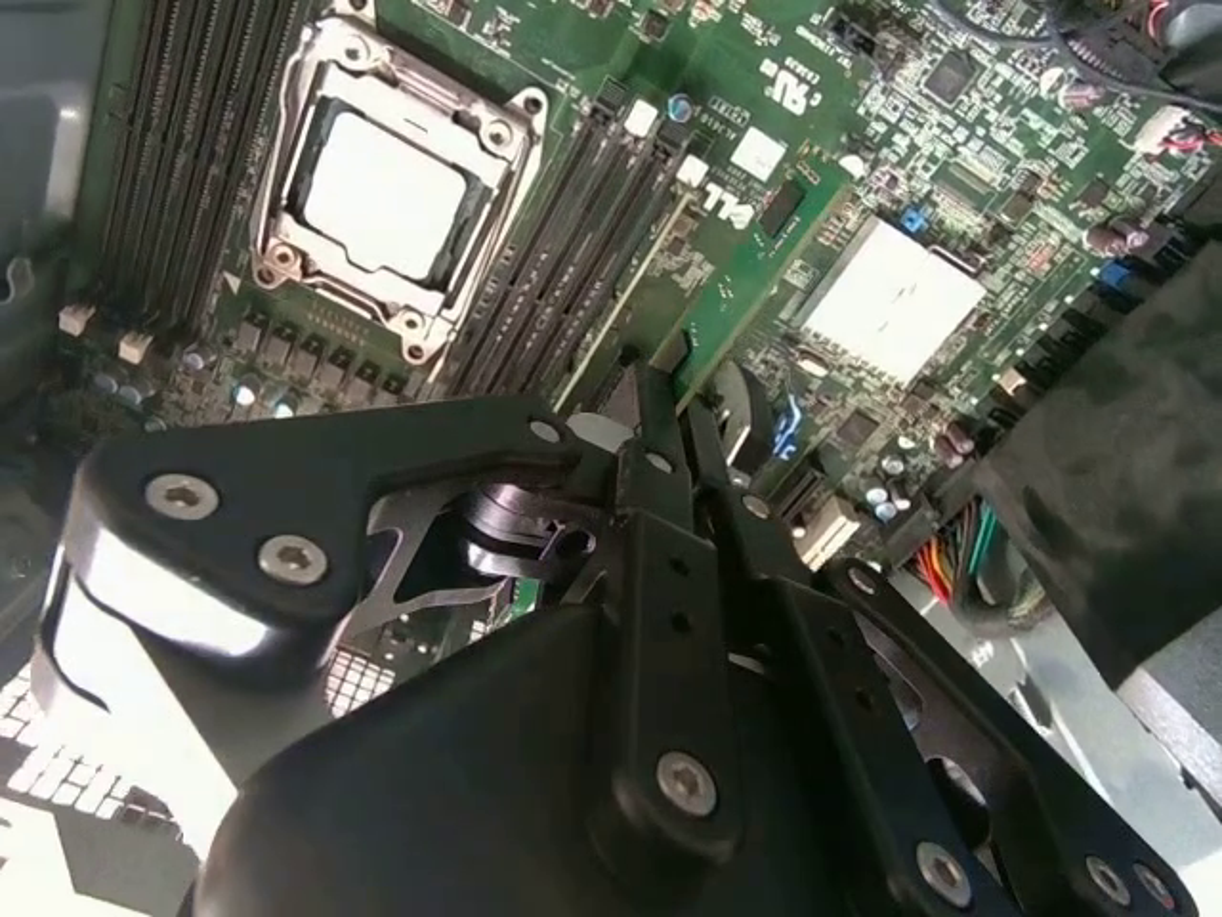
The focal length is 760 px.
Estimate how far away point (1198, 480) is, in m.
0.184
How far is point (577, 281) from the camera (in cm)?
25.3
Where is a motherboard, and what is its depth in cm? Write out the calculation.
Location: (783, 142)
Opposite edges: (88, 160), (1079, 314)
Size in the image = √((1079 - 88)² + (314 - 160)²) = 1003 px
Physical size ≈ 32.9 cm
Depth = focal length · physical size / size in the image = 760 · 32.9 / 1003 = 24.9 cm
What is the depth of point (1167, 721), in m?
0.175
